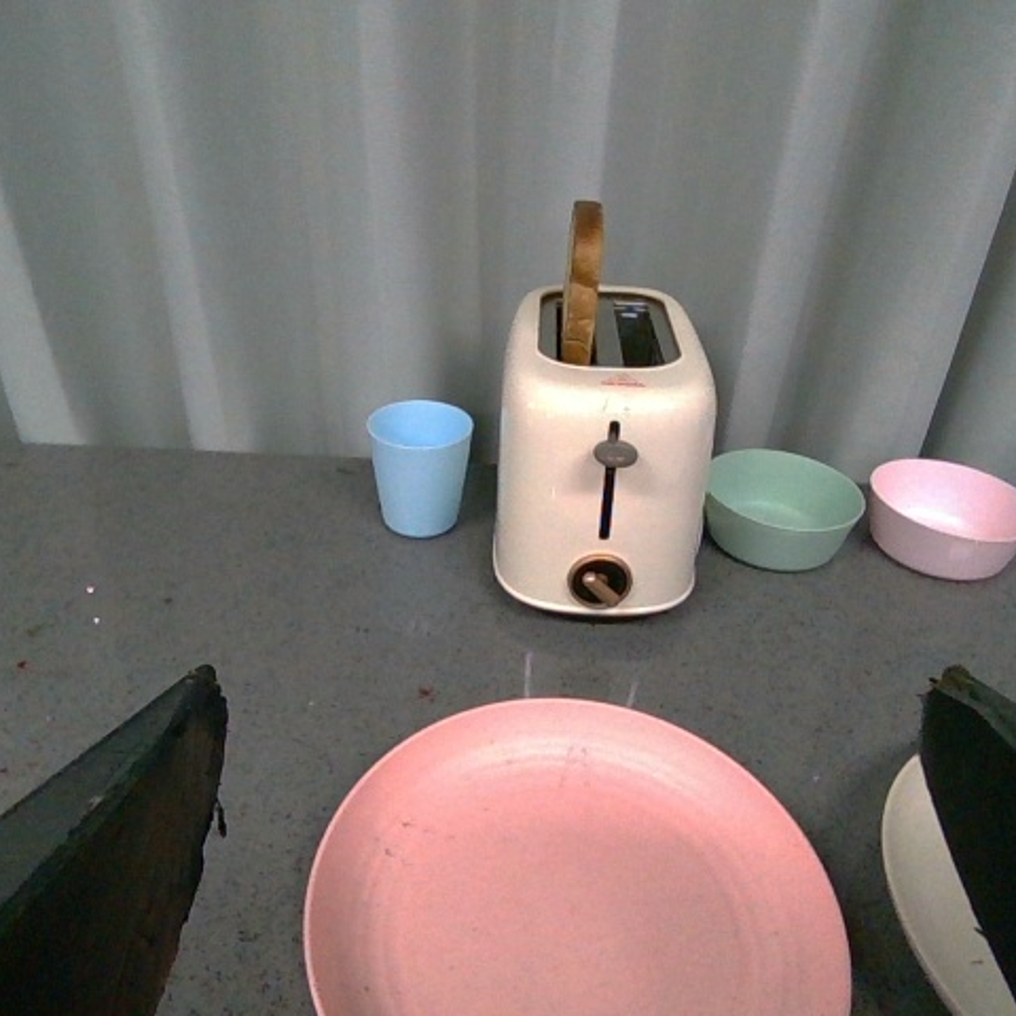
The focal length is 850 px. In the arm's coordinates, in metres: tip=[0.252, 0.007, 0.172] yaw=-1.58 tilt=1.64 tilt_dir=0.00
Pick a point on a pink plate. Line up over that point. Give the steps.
Pink plate: at (578, 868)
Spot straight below the gripper: below the image
Error right in the image ≈ 0.038 m
Error up in the image ≈ 0.207 m
Image right, in the arm's axes = (cos(yaw), sin(yaw)) = (cos(-1.58), sin(-1.58)) = (-0.009, -1.000)
Image up, in the arm's axes = (-sin(yaw), cos(yaw)) = (1.000, -0.009)
Move = error right × image right + error up × image up = 0.038 × (-0.009, -1.000) + 0.207 × (1.000, -0.009) = (0.207, -0.040) m
New position = tip + move = (0.252, 0.007) + (0.207, -0.040) = (0.459, -0.033) m
Length of the move = √(0.207² + (-0.040)²) = 0.211 m
Lined up before the move (within 0.02 m)? 0.211 ≥ 0.02, so no
